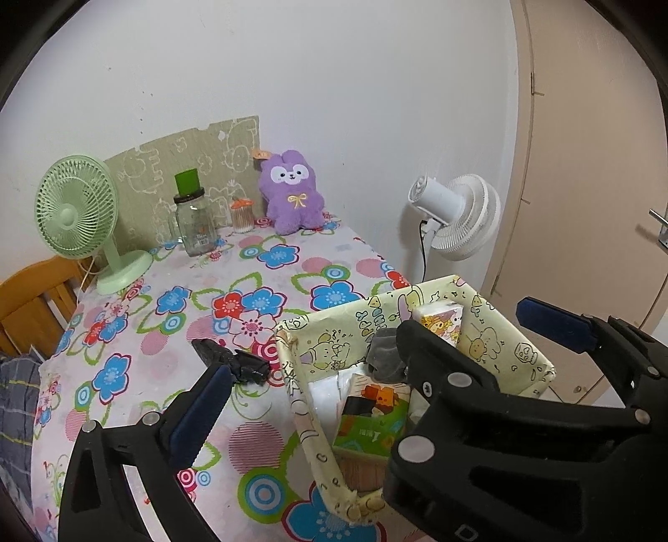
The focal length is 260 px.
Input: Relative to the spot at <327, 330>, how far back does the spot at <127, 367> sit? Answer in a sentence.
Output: The extra depth of the spot at <127, 367> over the spot at <327, 330> is 46 millimeters.
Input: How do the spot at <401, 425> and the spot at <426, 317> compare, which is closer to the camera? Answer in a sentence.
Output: Between the spot at <401, 425> and the spot at <426, 317>, the one closer to the camera is the spot at <401, 425>.
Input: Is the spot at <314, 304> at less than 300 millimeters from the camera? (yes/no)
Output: no
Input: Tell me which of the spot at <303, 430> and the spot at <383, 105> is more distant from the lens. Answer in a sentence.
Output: Ranking the spot at <303, 430> and the spot at <383, 105> by depth, the farther comes out as the spot at <383, 105>.
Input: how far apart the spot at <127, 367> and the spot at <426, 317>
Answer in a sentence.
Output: The distance separating the spot at <127, 367> and the spot at <426, 317> is roughly 399 millimeters.
